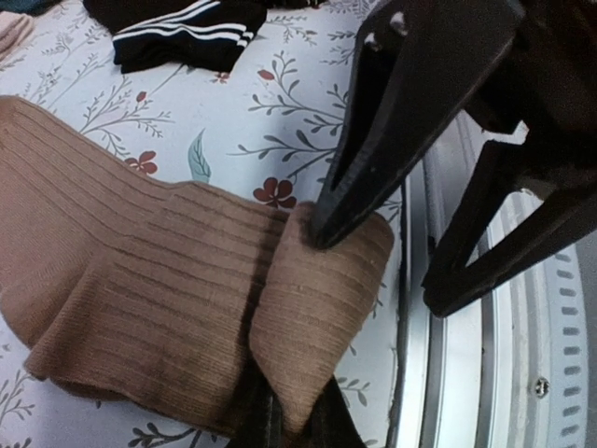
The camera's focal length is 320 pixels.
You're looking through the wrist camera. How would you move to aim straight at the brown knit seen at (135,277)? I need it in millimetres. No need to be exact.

left by 54 millimeters and up by 28 millimeters

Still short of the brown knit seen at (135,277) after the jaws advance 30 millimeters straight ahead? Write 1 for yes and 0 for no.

0

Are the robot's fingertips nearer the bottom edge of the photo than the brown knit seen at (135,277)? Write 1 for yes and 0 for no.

1

